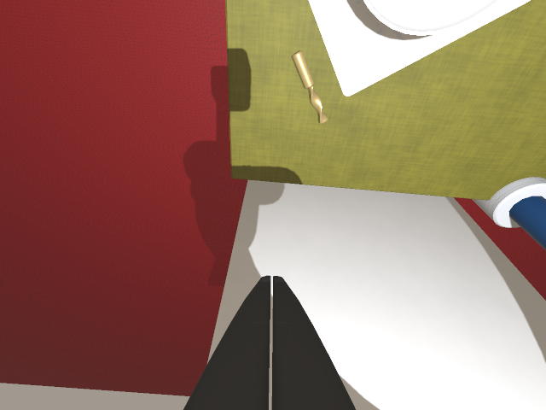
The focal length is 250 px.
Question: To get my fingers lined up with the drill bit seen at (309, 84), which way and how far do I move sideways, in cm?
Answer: 4.2 centimetres right to line up with the drill bit seen at (309, 84).

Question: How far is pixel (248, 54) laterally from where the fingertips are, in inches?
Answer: About 1.2 inches left.

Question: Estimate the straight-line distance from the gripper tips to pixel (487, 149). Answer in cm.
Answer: I estimate 41.2 centimetres.

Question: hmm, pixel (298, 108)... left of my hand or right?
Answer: Right, as far as I can tell.

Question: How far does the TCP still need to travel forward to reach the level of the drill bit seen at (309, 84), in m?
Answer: 0.263 metres more.

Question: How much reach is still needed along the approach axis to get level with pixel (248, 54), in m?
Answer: Around 0.276 metres to go.

